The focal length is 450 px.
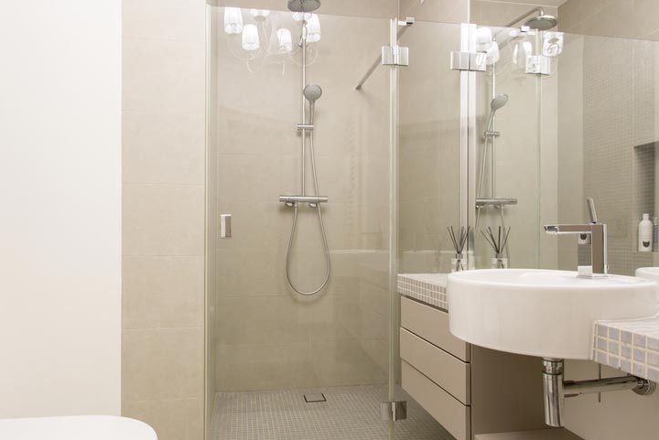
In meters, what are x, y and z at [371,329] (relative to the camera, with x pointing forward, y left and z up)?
(2.07, -0.19, -0.51)

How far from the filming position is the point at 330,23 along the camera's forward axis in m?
2.05

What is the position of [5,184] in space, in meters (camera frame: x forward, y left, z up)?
(1.62, 1.19, 0.13)

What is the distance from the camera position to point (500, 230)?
76.5 inches

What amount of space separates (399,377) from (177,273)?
1.08m

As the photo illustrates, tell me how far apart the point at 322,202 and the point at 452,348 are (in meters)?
0.84

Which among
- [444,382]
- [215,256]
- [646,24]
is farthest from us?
[215,256]

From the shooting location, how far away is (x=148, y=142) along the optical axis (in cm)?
181

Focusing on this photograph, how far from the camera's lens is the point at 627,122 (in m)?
1.47

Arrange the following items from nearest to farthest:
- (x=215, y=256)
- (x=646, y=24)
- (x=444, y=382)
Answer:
(x=646, y=24) → (x=444, y=382) → (x=215, y=256)

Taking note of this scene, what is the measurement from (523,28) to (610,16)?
42 centimetres

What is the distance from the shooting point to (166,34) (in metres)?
1.84

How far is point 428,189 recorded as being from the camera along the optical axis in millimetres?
2103

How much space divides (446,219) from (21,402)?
186 centimetres

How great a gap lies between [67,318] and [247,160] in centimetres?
95

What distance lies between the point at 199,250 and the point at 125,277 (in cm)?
30

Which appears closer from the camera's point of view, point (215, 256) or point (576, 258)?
point (576, 258)

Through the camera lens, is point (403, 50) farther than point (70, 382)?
Yes

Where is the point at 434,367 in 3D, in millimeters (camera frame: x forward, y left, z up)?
(1706, -393, -559)

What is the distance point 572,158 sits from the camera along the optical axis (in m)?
1.63

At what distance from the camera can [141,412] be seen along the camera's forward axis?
176 cm

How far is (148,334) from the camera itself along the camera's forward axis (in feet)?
5.84

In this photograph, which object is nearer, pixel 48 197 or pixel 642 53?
pixel 642 53
